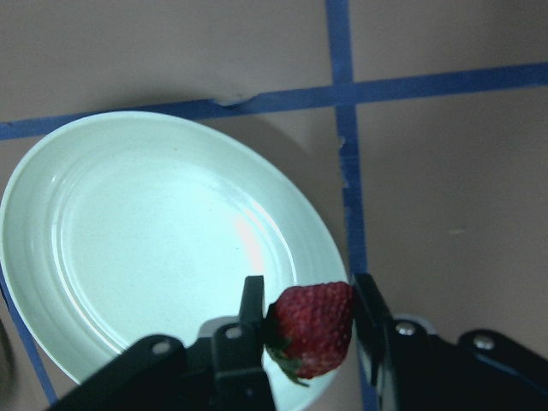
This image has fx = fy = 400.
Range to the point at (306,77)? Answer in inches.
7.3 inches
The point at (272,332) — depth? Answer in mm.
132 millimeters
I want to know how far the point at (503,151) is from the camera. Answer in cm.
18.2 centimeters
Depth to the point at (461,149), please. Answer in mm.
185 millimeters
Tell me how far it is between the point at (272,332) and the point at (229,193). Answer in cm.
8.8 centimeters
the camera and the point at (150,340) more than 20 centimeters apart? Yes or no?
no
